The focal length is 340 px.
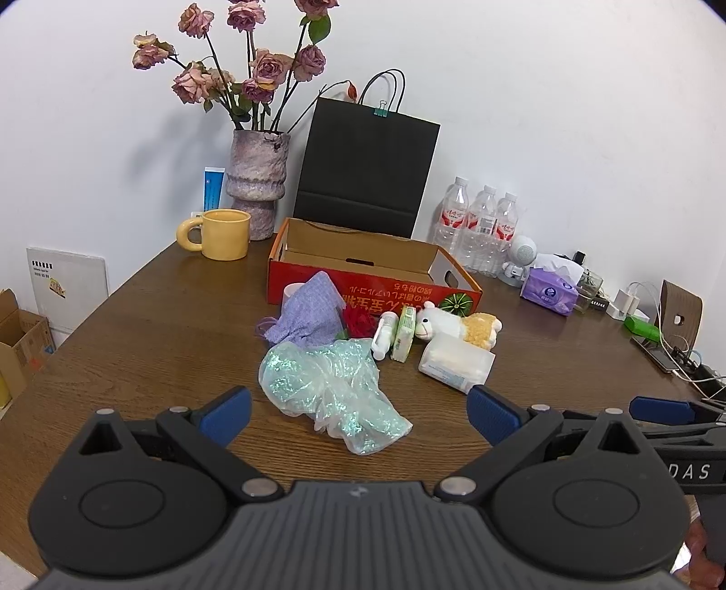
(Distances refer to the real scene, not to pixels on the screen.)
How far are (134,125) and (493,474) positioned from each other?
3.258ft

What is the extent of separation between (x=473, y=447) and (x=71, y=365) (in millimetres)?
455

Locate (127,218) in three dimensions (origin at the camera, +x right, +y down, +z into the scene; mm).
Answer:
(-652, -242, 765)

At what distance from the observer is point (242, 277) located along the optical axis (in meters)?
0.55

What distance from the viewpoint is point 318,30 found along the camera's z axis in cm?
41.2

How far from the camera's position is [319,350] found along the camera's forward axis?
0.34 metres

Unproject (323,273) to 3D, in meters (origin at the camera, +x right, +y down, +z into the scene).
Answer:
(-0.049, -0.043, 0.459)

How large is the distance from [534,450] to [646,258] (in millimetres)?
1300

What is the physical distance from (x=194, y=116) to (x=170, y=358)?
2.112 feet

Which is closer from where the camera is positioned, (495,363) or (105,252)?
(495,363)

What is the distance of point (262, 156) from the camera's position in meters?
0.62

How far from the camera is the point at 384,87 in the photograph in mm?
665

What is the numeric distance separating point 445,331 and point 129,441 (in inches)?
16.71

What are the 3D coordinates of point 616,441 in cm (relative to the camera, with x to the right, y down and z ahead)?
(7.5, 4.0, 7.2)

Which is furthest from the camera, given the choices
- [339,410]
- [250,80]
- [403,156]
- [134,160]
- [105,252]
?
[105,252]

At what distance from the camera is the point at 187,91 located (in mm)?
432

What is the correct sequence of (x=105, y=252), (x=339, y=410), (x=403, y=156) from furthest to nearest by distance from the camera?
1. (x=105, y=252)
2. (x=403, y=156)
3. (x=339, y=410)

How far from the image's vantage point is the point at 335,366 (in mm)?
325

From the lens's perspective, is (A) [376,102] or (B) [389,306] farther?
(A) [376,102]

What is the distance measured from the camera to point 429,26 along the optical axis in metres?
0.59

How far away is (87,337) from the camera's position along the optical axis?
0.32 metres

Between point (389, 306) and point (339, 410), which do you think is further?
point (389, 306)

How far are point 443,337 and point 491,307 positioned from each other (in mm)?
295
